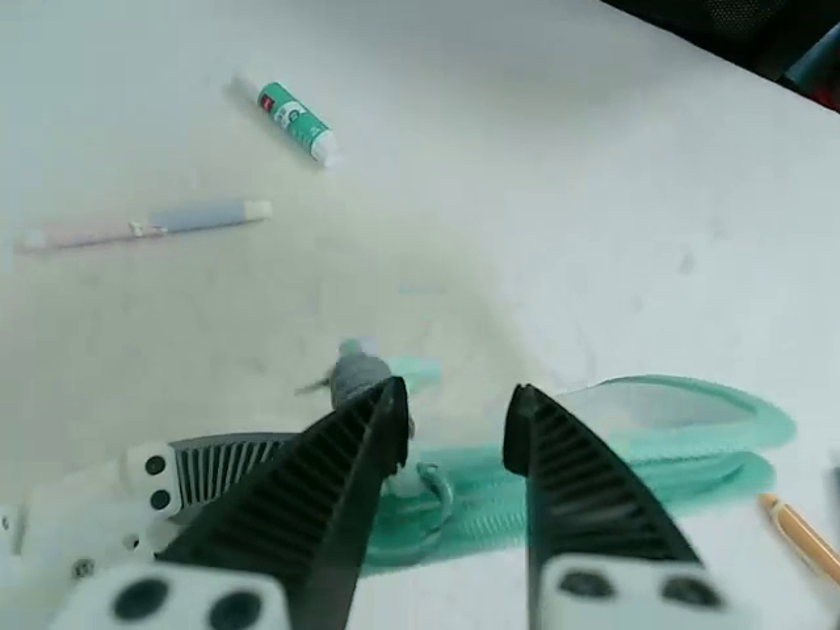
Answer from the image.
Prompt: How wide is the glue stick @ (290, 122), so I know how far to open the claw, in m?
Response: 0.019m

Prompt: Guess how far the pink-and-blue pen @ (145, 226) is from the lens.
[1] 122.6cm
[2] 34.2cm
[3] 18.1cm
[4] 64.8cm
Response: 2

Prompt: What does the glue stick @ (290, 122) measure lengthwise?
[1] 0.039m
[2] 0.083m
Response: 2

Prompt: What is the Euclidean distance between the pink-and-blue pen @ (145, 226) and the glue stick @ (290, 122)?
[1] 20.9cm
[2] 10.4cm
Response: 2

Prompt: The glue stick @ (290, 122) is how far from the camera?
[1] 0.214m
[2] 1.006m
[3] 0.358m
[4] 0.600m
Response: 3

